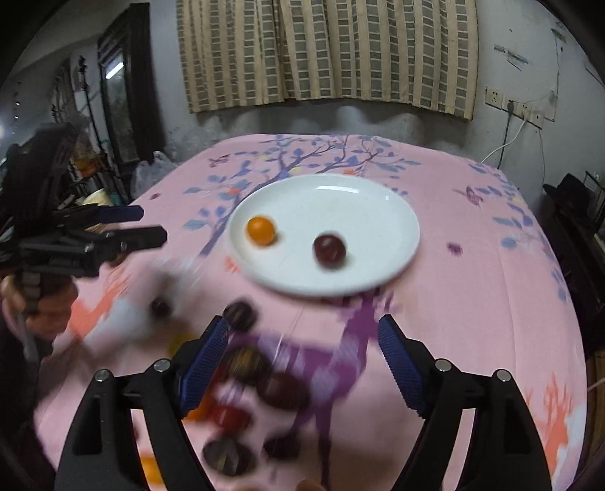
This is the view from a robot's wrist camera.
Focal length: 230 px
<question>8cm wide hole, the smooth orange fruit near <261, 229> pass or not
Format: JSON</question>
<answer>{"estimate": true}</answer>
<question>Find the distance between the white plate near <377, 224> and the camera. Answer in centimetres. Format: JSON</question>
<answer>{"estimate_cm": 31.7}</answer>
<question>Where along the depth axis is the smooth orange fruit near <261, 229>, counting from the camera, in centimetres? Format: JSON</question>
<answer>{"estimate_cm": 28.1}</answer>
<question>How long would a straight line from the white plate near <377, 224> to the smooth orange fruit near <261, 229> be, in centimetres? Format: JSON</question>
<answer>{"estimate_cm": 16.0}</answer>
